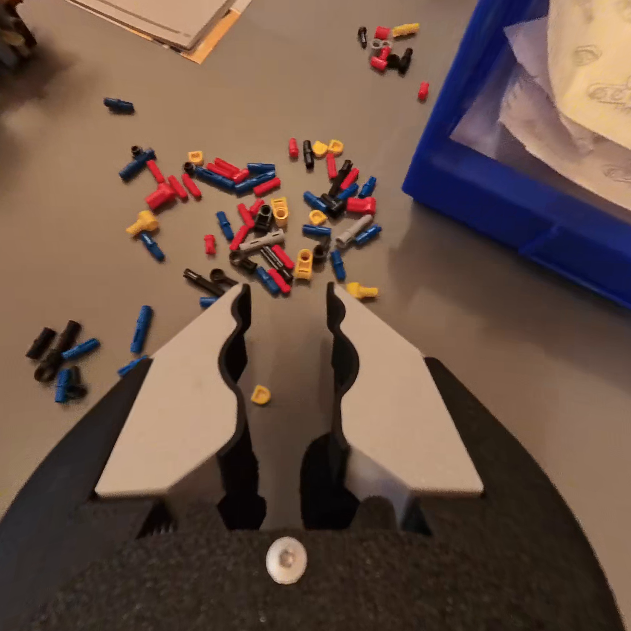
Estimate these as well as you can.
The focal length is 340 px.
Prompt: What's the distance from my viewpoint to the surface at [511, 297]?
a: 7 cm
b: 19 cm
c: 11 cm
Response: b

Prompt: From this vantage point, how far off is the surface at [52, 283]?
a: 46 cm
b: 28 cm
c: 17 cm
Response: c

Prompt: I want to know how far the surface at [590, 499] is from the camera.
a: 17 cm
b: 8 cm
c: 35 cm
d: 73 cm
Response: a

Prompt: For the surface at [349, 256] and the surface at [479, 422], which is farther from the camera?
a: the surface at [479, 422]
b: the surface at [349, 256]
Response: b

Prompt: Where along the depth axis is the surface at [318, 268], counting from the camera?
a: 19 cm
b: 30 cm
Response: a

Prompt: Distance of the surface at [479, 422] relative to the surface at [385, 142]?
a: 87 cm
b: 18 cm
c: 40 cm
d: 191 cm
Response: b

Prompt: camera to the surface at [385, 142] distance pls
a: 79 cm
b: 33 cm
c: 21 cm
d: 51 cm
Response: c

